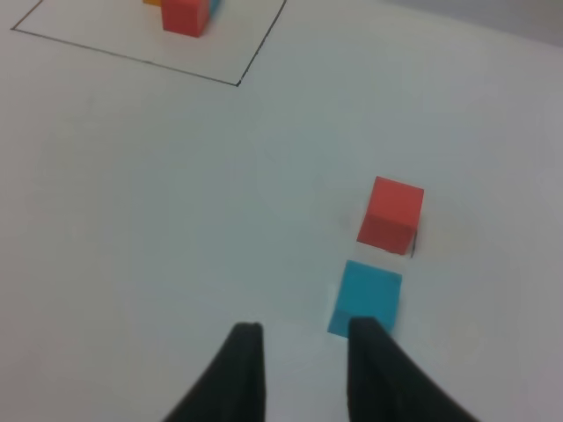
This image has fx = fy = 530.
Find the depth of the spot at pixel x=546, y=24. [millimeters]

660 millimeters.

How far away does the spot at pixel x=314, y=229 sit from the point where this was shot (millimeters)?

437 millimeters.

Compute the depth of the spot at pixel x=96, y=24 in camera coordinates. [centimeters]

59.2 centimeters.

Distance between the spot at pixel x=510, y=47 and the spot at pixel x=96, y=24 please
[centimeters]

47.5 centimeters.

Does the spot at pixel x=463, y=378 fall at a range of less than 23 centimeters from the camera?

Nope.

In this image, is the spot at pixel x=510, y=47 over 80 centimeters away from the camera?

Nope.

